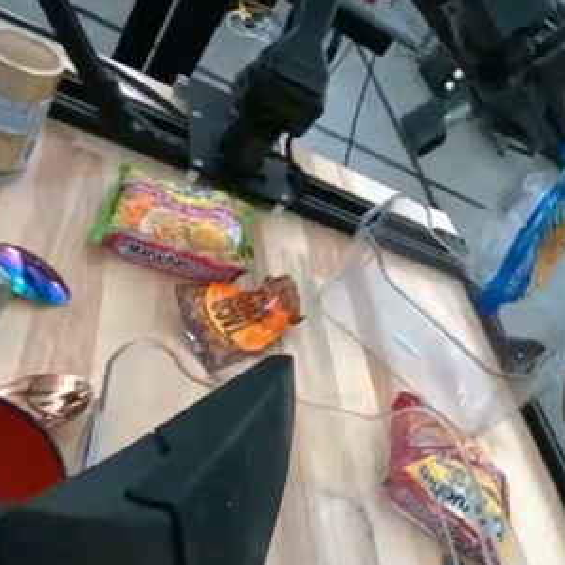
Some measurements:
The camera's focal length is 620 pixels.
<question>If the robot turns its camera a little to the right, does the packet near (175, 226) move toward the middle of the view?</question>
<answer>no</answer>
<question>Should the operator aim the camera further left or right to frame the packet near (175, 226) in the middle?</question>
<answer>left</answer>
